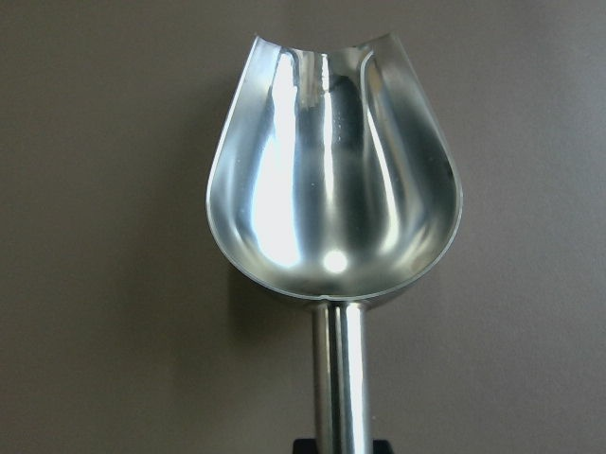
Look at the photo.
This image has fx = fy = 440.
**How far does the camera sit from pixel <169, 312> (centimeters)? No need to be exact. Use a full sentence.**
The camera sees pixel <169, 312> at a depth of 20 cm.

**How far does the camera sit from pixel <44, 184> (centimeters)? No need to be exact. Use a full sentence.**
The camera sees pixel <44, 184> at a depth of 22 cm.

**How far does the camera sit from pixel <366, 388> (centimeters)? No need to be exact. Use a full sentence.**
The camera sees pixel <366, 388> at a depth of 12 cm.

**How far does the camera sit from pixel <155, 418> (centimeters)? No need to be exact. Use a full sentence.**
The camera sees pixel <155, 418> at a depth of 19 cm.

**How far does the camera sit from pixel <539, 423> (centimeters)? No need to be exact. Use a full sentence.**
The camera sees pixel <539, 423> at a depth of 18 cm.

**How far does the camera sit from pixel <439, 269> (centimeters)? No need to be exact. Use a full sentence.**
The camera sees pixel <439, 269> at a depth of 20 cm.

